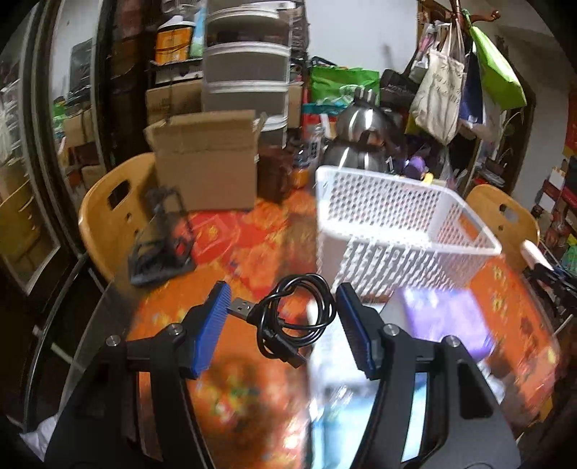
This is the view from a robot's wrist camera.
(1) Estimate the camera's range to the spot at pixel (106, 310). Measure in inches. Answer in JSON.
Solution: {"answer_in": 9.5}
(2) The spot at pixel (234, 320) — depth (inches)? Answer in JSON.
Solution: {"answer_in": 10.5}
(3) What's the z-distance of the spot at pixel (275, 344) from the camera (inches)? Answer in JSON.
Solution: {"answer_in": 4.1}
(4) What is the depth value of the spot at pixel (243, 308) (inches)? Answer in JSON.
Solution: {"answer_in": 4.5}
